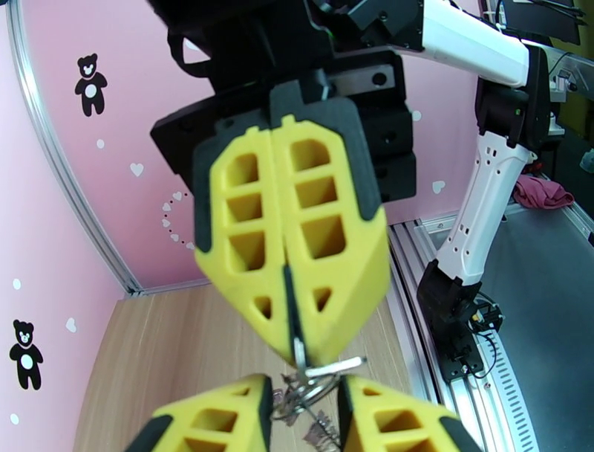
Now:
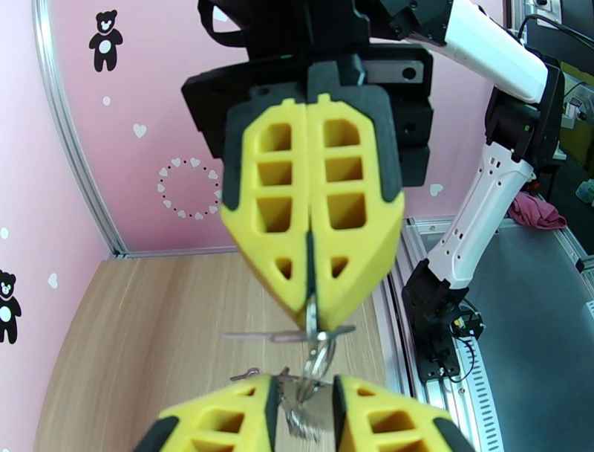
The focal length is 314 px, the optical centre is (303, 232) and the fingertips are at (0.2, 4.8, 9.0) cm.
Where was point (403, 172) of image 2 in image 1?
[381, 185]
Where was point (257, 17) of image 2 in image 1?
[213, 48]
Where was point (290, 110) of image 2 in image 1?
[255, 138]
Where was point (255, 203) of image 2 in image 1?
[227, 242]
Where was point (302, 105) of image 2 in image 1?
[266, 131]
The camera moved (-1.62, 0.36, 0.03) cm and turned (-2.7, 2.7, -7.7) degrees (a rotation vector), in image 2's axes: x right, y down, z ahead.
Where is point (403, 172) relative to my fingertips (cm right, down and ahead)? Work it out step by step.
Match in image 1: (381, 185)
Lens distortion: too large to triangulate
Depth ≈ 14.1 cm
Right of the camera ≈ 4.7 cm
Down from the camera ≈ -2.9 cm
From the fingertips = (right, down, depth) - fingertips = (4.7, -2.9, 14.1) - (0.2, 4.8, 9.0) = (4.5, -7.7, 5.1) cm
Between the fingers? no
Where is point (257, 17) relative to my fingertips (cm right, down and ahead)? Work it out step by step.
Match in image 1: (213, 48)
Lens distortion: too large to triangulate
Depth ≈ 10.3 cm
Right of the camera ≈ -1.9 cm
Down from the camera ≈ -8.8 cm
From the fingertips = (right, down, depth) - fingertips = (-1.9, -8.8, 10.3) - (0.2, 4.8, 9.0) = (-2.1, -13.6, 1.3) cm
Between the fingers? no
